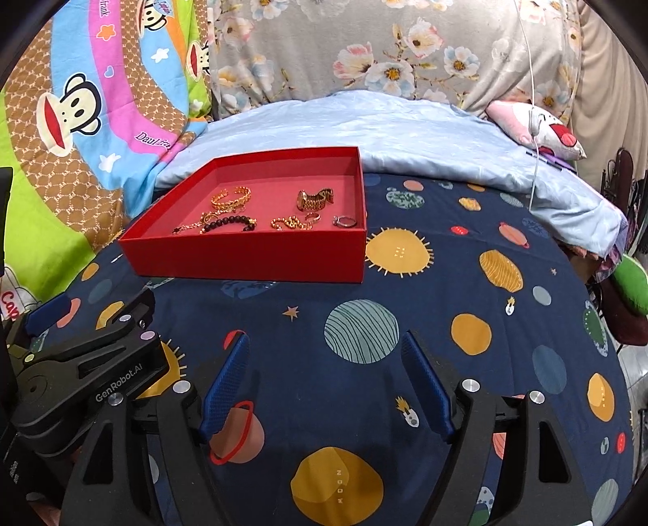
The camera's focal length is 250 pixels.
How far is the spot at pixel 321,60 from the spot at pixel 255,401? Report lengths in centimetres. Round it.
119 cm
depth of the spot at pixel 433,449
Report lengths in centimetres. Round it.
10 cm
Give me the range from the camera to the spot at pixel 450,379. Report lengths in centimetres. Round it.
7 cm
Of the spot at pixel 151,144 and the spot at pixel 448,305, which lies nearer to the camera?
the spot at pixel 448,305
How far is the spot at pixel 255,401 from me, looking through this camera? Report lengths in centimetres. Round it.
13 cm
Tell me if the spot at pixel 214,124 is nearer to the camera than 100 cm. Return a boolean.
true
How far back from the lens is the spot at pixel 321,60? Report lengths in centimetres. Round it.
79 cm
